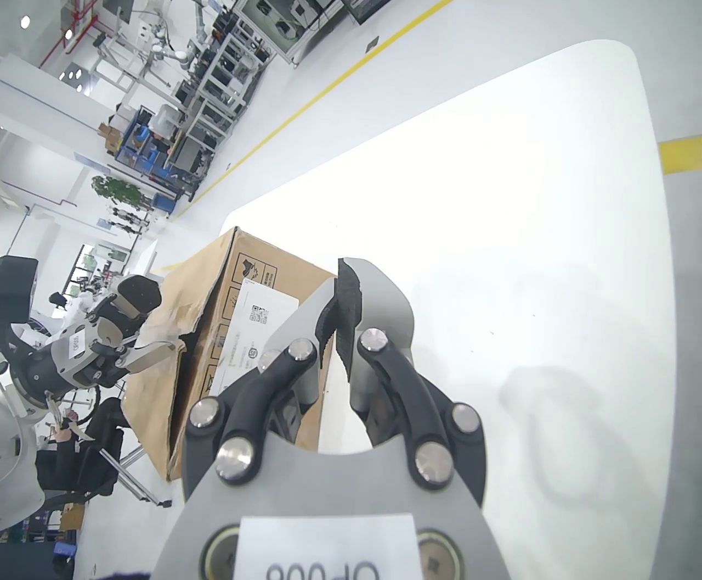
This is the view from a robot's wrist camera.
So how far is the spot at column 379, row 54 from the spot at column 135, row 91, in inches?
I'd say 219.4 in.
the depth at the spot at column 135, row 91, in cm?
I'd say 480.4 cm.
